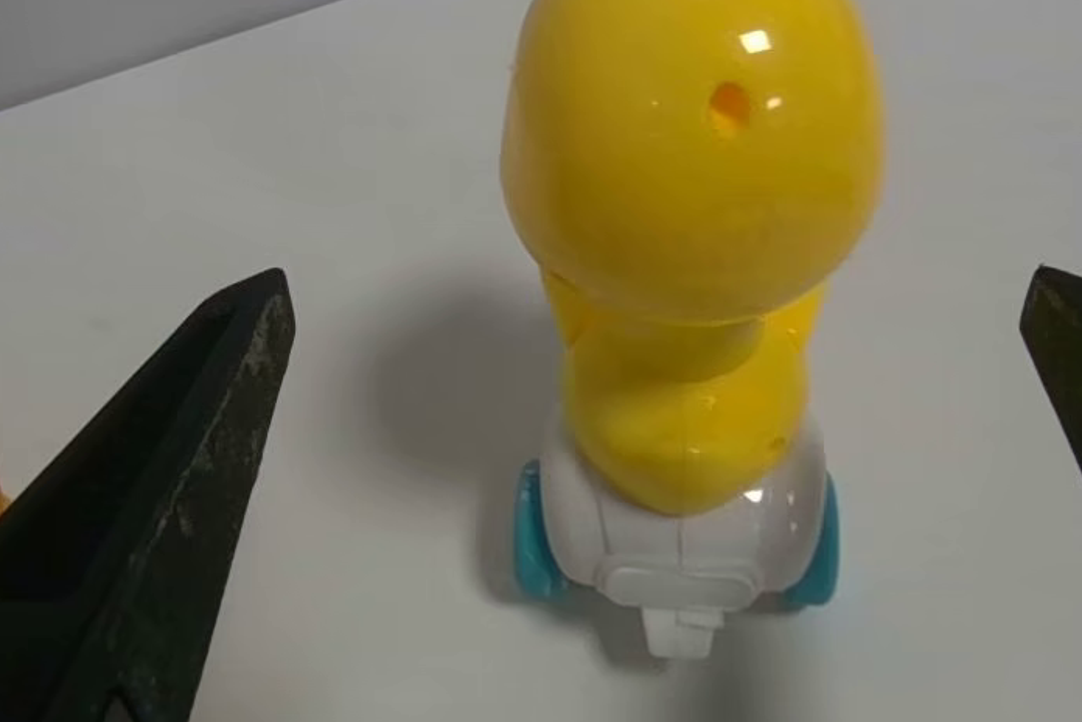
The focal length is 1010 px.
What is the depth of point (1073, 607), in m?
0.19
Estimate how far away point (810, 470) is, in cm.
17.1
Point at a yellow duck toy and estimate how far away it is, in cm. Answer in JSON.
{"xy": [695, 134], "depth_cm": 11.4}
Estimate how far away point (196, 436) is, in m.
0.09
